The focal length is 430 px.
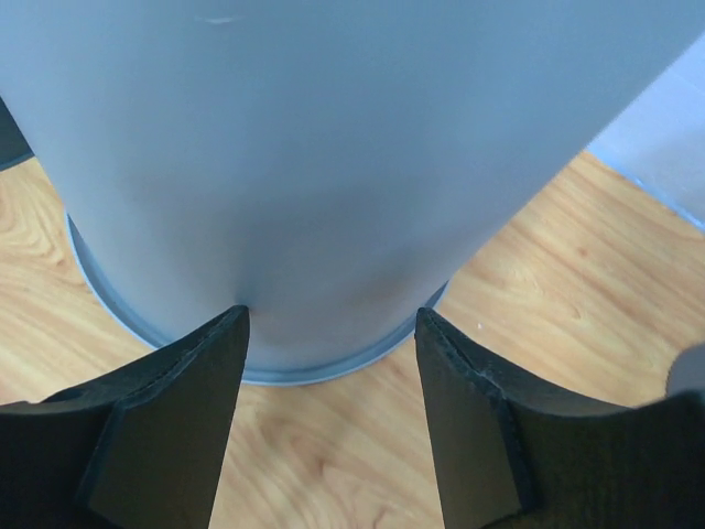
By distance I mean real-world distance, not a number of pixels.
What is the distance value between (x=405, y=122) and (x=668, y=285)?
34.3cm

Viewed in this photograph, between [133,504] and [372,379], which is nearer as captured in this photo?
[133,504]

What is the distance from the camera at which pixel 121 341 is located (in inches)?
8.94

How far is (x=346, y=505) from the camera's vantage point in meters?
0.224

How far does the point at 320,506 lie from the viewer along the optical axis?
0.723 ft

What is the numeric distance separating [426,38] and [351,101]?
0.058 feet

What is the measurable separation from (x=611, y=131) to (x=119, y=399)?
1.303 feet

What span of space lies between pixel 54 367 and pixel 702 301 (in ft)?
1.463

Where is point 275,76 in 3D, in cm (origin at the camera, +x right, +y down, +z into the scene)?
(-1.3, -3.4, 7.8)

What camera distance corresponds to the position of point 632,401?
0.287 metres

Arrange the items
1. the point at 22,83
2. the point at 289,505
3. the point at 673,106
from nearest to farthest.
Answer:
the point at 22,83, the point at 289,505, the point at 673,106

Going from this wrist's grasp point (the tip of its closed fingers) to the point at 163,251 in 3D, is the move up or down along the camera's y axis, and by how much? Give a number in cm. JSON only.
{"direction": "up", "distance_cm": 2.3}

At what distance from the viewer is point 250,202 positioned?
10.6cm

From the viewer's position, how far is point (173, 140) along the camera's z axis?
0.306 feet

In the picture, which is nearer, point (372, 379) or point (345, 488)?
point (345, 488)

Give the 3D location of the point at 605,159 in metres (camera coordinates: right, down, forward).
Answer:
(0.220, -0.088, 0.365)

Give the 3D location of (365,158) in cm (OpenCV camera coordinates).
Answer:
(0.4, -2.3, 9.6)

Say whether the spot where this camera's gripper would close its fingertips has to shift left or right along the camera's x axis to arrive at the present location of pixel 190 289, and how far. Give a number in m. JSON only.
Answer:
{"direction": "left", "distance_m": 0.051}

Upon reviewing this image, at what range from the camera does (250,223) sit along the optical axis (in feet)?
0.372

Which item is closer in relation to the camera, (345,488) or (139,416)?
(139,416)

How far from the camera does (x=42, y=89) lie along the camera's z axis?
95 millimetres

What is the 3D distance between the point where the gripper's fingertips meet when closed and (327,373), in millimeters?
104

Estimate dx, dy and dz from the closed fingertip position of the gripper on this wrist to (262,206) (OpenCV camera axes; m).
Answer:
(-0.015, -0.033, -0.041)

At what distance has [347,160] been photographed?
9.6 centimetres

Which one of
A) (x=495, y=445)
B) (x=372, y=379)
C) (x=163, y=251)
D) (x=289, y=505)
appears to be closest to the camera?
(x=495, y=445)

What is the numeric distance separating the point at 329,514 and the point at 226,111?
0.210 m

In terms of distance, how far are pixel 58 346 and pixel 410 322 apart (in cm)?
19.3
